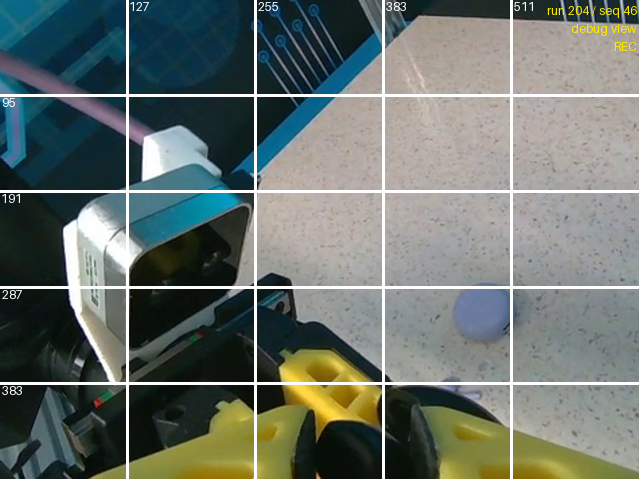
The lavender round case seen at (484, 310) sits 407 millimetres from the camera.
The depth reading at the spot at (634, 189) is 427 millimetres.
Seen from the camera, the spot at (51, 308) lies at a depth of 219 millimetres.
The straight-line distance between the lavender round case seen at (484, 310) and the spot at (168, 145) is 304 millimetres.
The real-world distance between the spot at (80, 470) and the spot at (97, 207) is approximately 90 millimetres.
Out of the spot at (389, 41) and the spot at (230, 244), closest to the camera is the spot at (230, 244).
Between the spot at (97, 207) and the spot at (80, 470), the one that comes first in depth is the spot at (97, 207).
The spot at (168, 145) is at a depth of 177 millimetres.
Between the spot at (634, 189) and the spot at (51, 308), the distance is 434 millimetres.
